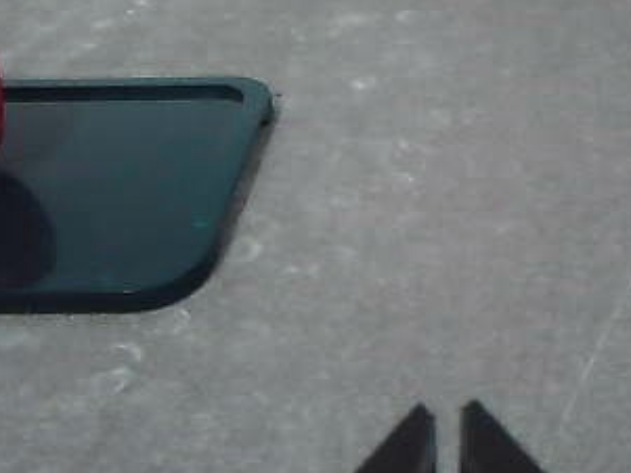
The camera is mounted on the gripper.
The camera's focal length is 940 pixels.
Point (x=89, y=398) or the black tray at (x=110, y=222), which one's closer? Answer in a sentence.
Between the black tray at (x=110, y=222) and point (x=89, y=398), the one more in the foreground is point (x=89, y=398).
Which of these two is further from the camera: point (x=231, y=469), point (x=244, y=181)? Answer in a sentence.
Out of point (x=231, y=469) and point (x=244, y=181), the one further from the camera is point (x=244, y=181).
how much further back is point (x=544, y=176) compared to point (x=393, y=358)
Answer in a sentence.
The range offset of point (x=544, y=176) beyond point (x=393, y=358) is 7.6 centimeters.
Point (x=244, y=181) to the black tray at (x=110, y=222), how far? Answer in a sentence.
The segment joining point (x=244, y=181) and the black tray at (x=110, y=222) has a length of 5.6 centimeters.
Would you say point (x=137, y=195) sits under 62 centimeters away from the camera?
yes
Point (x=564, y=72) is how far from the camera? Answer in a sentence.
The photo places point (x=564, y=72) at a depth of 44.9 centimeters.
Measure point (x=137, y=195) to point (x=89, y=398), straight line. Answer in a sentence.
Point (x=89, y=398) lies at a distance from point (x=137, y=195) of about 10.6 centimeters.
